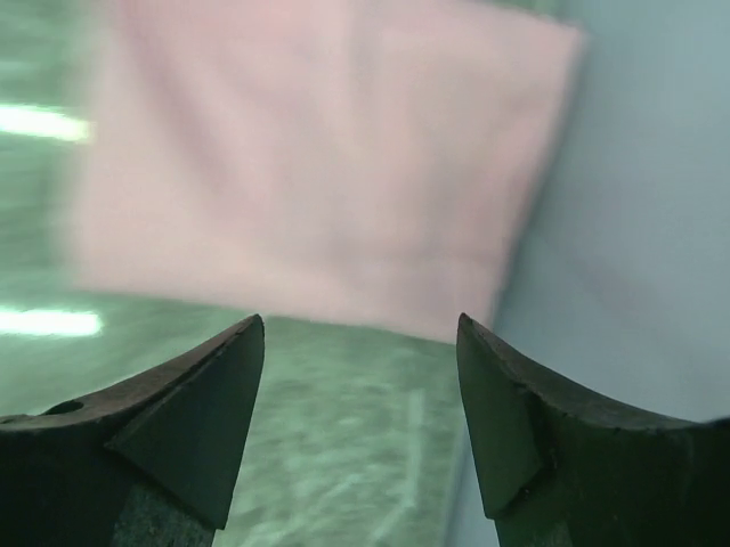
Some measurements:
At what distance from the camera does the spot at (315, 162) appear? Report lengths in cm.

24.3 cm

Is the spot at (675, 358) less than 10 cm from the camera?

no

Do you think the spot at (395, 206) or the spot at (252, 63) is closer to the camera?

the spot at (252, 63)

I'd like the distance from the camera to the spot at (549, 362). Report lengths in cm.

29.6 cm

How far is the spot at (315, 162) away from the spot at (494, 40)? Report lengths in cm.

12.2 cm

